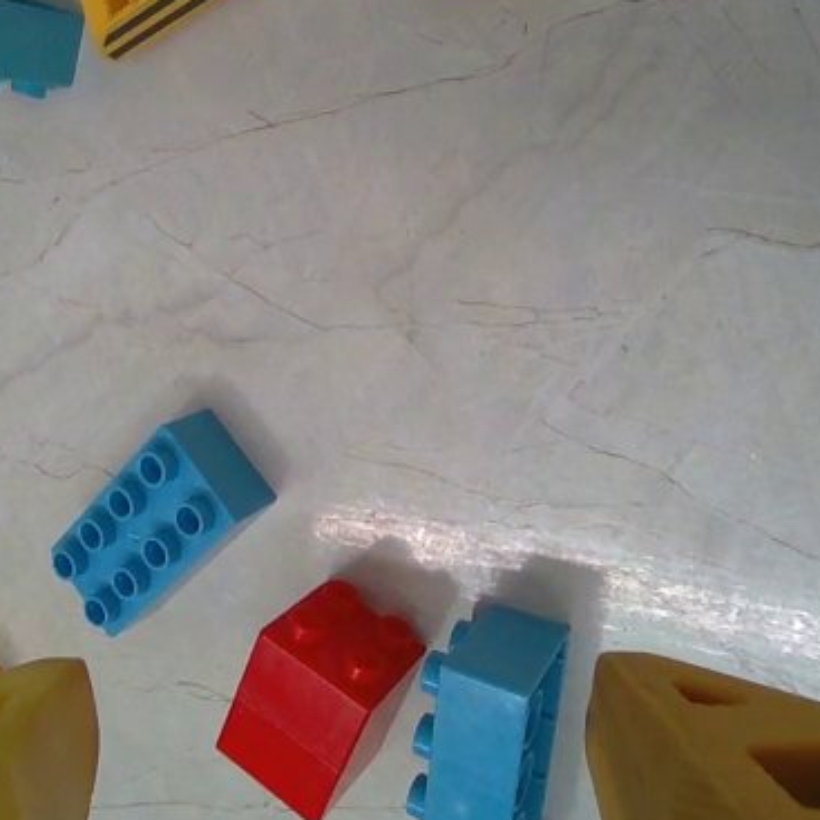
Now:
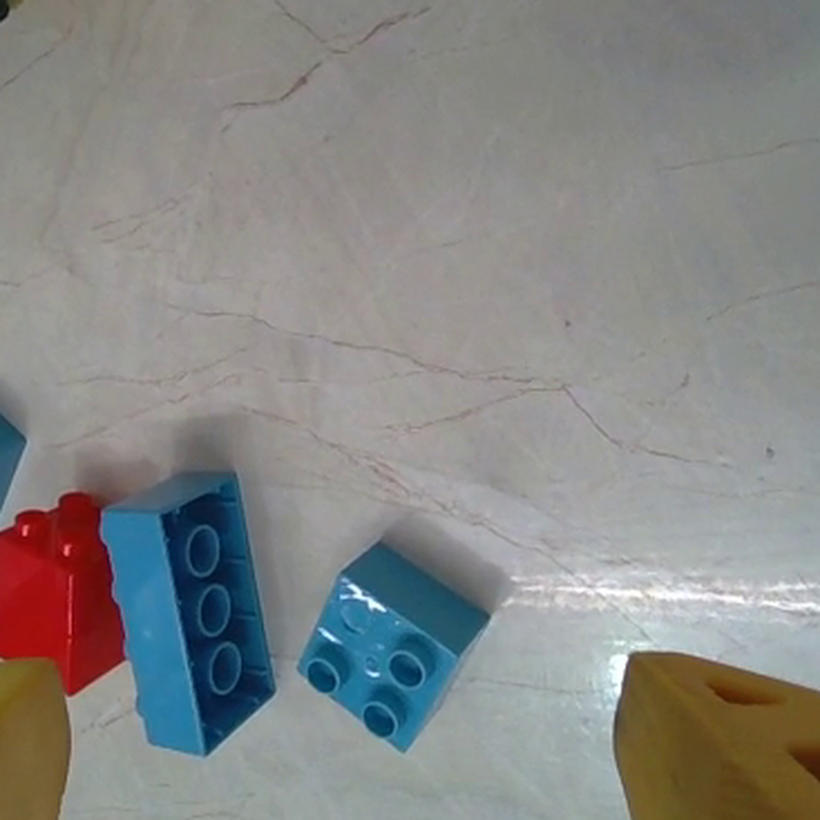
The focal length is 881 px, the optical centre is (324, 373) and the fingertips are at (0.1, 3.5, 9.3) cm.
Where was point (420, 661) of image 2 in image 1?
out of view
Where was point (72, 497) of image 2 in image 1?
[337, 589]
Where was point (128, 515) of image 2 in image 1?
[474, 680]
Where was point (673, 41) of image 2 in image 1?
out of view
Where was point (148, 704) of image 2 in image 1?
out of view
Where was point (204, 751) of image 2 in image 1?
out of view
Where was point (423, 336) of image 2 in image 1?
out of view
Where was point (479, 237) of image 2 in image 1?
out of view
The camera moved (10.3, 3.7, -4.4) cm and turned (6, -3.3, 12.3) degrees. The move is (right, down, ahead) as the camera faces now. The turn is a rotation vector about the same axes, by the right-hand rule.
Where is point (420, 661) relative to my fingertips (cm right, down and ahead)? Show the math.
In image 1: out of view, so can't triangulate
Depth by eye ≈ 18.5 cm
Right of the camera = (x - centre x) · depth / focal length = (420 - 324) · 18.5 / 881 = 2.0 cm
Down from the camera = (y - centre y) · depth / focal length = (661 - 373) · 18.5 / 881 = 6.0 cm
Offset = (right, down, depth) - fingertips = (2.0, 6.0, 18.5) - (0.1, 3.5, 9.3) = (1.9, 2.5, 9.2) cm
Would closing now pinch that exact spot? no
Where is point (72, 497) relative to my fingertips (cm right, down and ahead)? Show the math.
In image 1: (337, 589)
Lens distortion: small
Without the rotation = (337, 589) rotated by (-6, 3.3, -12.3) degrees = (446, 677)
Disparity in x = 446 - 72 = 374 px
Pixels from centre = 446 - 324 = 122 px
Depth = (focal length · move right - pixels from centre · move ahead) / disparity = (881 · 10.3 - 122 · (-4.4)) / 374 = (9074.3 - (-536.8)) / 374 = 9611.1 / 374 = 25.7 cm
Right of the camera = (x - centre x) · depth / focal length = (72 - 324) · 25.7 / 881 = -7.4 cm
Down from the camera = (y - centre y) · depth / focal length = (497 - 373) · 25.7 / 881 = 3.6 cm
Offset = (right, down, depth) - fingertips = (-7.4, 3.6, 25.7) - (0.1, 3.5, 9.3) = (-7.5, 0.1, 16.4) cm
Would closing now pinch that exact spot? no
